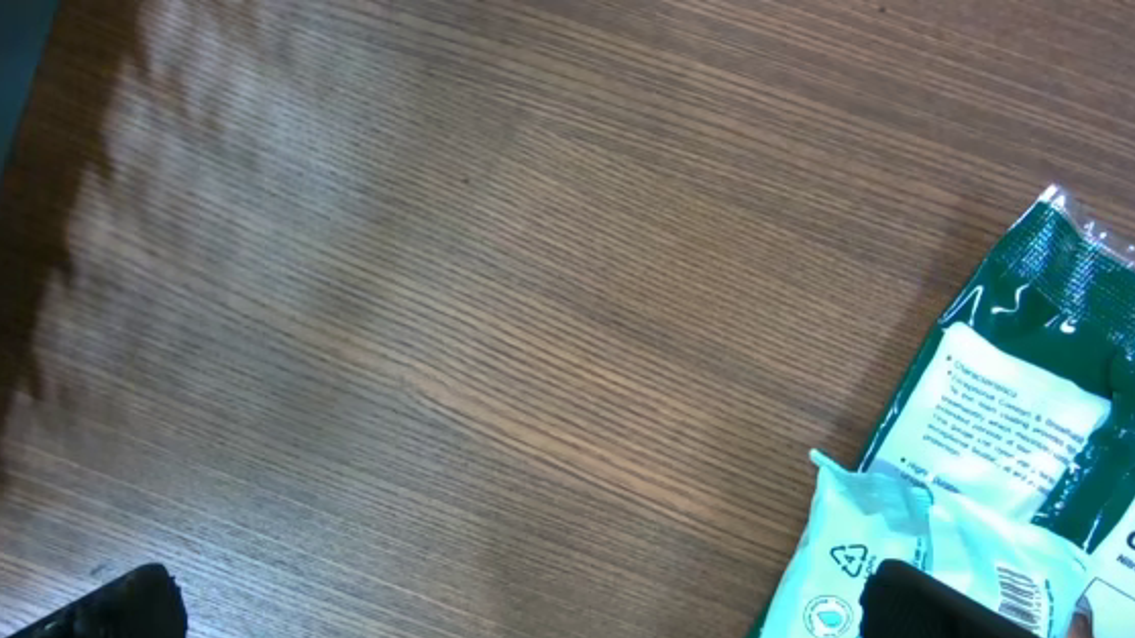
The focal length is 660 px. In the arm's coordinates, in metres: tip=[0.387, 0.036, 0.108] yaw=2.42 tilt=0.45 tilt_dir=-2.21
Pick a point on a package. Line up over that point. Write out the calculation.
Package: at (885, 518)
Spot straight below the gripper: (538, 471)
Error right in the picture ≈ 0.097 m
Error up in the picture ≈ -0.007 m
Picture right, in the arm's axes = (cos(yaw), sin(yaw)) = (cos(2.42), sin(2.42)) = (-0.751, 0.661)
Picture up, in the arm's axes = (-sin(yaw), cos(yaw)) = (-0.661, -0.751)
Move = error right * picture right + error up * picture up = 0.097 * (-0.751, 0.661) + (-0.007) * (-0.661, -0.751) = (-0.068, 0.069) m
Goal = tip + move = (0.387, 0.036) + (-0.068, 0.069) = (0.319, 0.105) m
Distance to move = sqrt((-0.068)^2 + 0.069^2) = 0.097 m
Lined up to begin with (within 0.02 m)? 0.097 >= 0.02, so no
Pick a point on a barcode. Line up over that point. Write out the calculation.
Barcode: at (1021, 604)
Spot straight below the gripper: (538, 471)
Error right in the picture ≈ 0.135 m
Error up in the picture ≈ -0.031 m
Picture right, in the arm's axes = (cos(yaw), sin(yaw)) = (cos(2.42), sin(2.42)) = (-0.751, 0.661)
Picture up, in the arm's axes = (-sin(yaw), cos(yaw)) = (-0.661, -0.751)
Move = error right * picture right + error up * picture up = 0.135 * (-0.751, 0.661) + (-0.031) * (-0.661, -0.751) = (-0.081, 0.113) m
Goal = tip + move = (0.387, 0.036) + (-0.081, 0.113) = (0.306, 0.149) m
Distance to move = sqrt((-0.081)^2 + 0.113^2) = 0.139 m
Lined up to begin with (within 0.02 m)? 0.139 >= 0.02, so no
